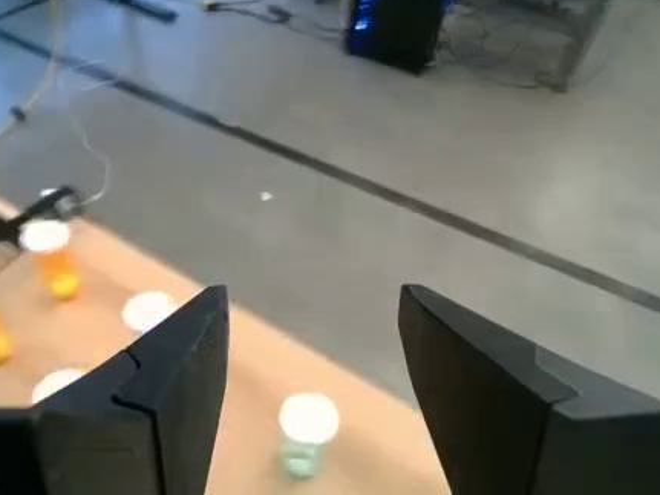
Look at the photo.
So how far away from us is the white cap @ (307, 416) in this picture? Round it. 25 cm
Any idea how wide the white cap @ (307, 416) is? Round it. 3 cm
